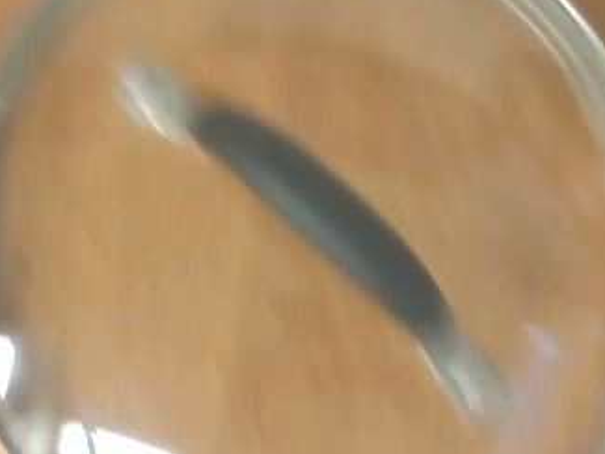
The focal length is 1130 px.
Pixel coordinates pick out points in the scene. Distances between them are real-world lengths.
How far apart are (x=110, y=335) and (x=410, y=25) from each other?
0.349 feet

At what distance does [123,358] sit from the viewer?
0.891ft

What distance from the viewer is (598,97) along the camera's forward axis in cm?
28.2

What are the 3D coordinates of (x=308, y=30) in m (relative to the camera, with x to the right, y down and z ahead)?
(0.001, -0.049, 0.282)

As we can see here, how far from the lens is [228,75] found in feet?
0.917

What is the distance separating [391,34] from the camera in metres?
0.283

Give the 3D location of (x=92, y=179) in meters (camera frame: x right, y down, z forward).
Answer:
(-0.051, -0.012, 0.275)

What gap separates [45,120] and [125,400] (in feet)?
0.234

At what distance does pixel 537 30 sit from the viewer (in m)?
0.284

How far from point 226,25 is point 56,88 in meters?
0.044

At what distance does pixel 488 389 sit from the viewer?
276mm

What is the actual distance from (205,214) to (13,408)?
66 millimetres

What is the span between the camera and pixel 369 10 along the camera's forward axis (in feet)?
0.927

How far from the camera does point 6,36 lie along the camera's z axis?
10.83 inches

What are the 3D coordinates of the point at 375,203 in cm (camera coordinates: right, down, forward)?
(1.8, -0.6, 27.9)

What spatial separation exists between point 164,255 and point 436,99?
0.254 ft

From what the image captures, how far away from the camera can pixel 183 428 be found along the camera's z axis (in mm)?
271

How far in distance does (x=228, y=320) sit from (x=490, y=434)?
0.069m
